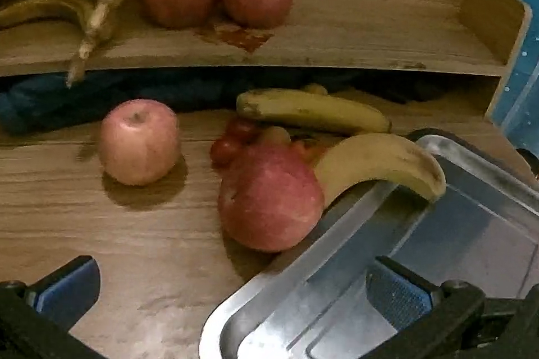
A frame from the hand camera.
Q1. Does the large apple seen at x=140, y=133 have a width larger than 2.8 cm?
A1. Yes.

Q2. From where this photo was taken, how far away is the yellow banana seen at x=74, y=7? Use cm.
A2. ~33.8 cm.

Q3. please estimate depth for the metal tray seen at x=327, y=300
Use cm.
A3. ~24.6 cm.

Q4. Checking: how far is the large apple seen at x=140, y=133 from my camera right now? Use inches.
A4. ~11.1 in.

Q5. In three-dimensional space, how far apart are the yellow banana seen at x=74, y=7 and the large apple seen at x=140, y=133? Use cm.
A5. ~15.4 cm.

